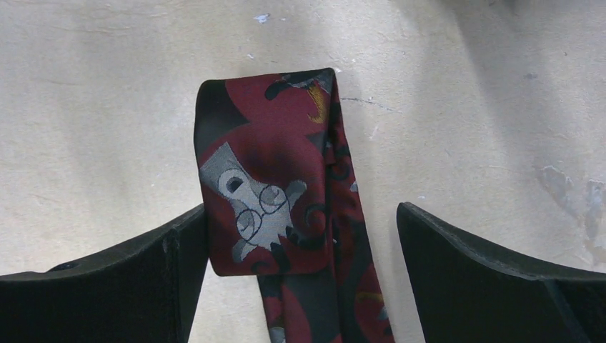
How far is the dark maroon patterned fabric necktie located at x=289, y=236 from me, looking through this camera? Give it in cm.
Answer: 13
